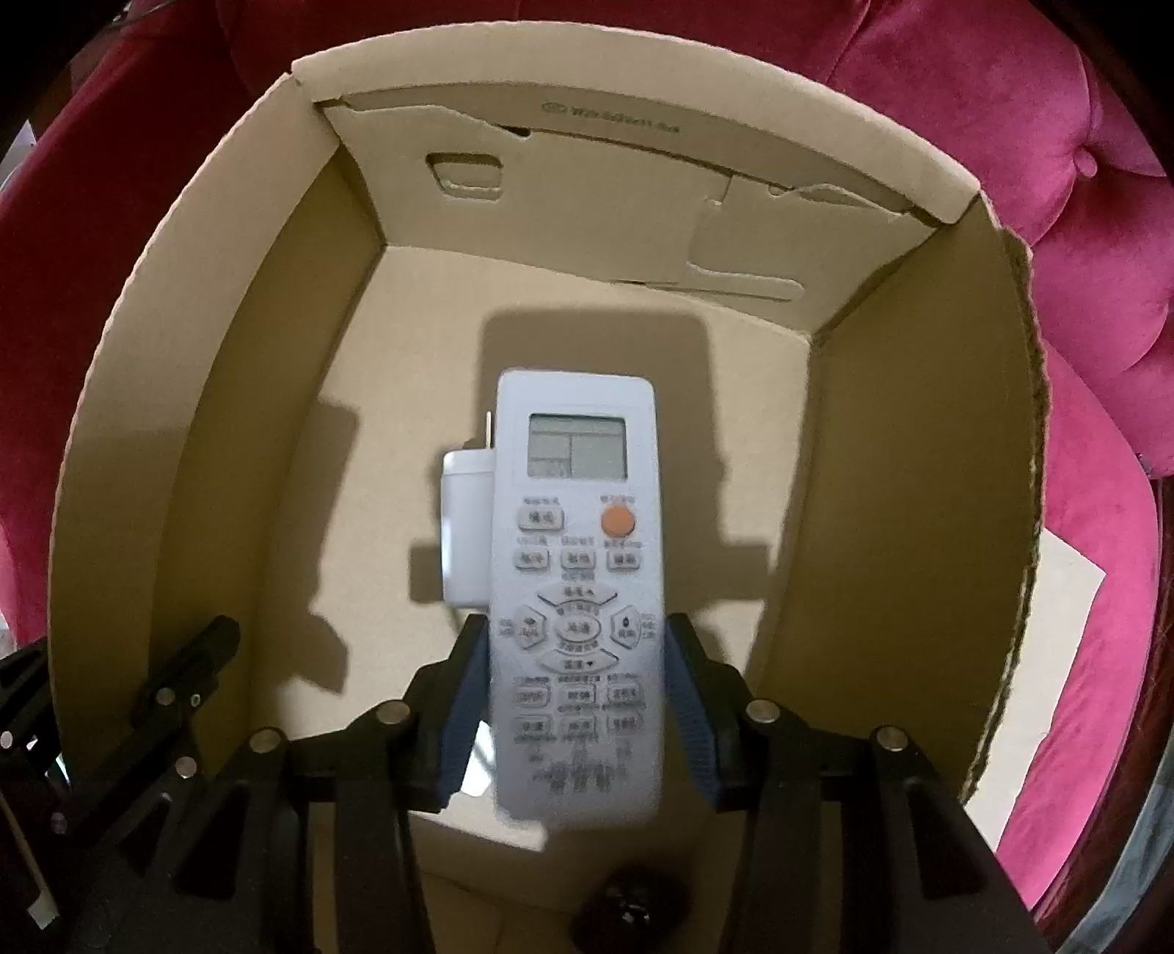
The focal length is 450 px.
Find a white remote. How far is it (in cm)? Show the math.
Location: (577, 581)
Edge pixels: (490, 597), (662, 597)
Size in pixels = 662 − 490 = 172 px
Real size ≈ 4.5 cm
Depth = focal length × real size / size in pixels = 450 × 4.5 / 172 = 11.8 cm
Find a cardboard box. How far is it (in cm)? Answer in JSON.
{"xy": [430, 210], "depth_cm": 14.9}
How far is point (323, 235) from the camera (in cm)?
12.8
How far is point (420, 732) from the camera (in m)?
0.072
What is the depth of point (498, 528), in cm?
11.6
